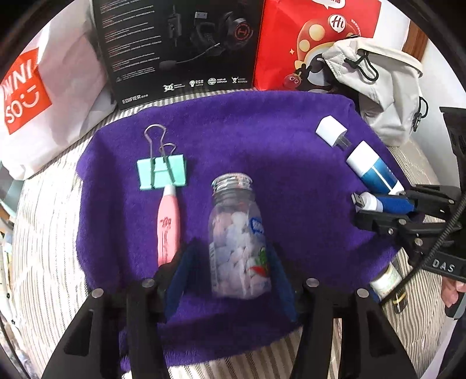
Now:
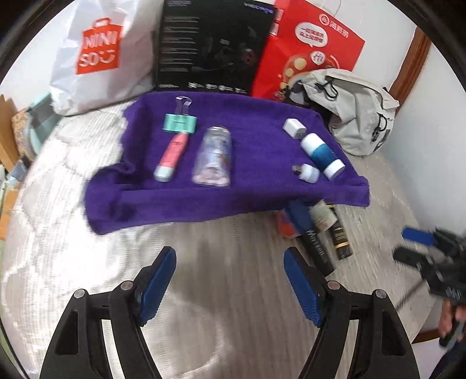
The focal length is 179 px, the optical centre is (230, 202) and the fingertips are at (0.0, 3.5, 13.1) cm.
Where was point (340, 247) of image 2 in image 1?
[399, 302]
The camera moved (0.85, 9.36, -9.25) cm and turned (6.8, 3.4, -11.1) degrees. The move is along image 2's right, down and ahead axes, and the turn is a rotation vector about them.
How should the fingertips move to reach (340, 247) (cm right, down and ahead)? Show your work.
Match in image 1: (399, 302)
Lens distortion: too large to triangulate
Estimated depth: about 18.8 cm
Right of the camera: about 13.8 cm
Down from the camera: about 5.6 cm
From the fingertips = (right, down, depth) - fingertips = (13.8, 5.6, 18.8) - (0.0, 3.5, 13.1) = (13.8, 2.1, 5.7) cm
If I closed now, would that point be between the fingertips? no
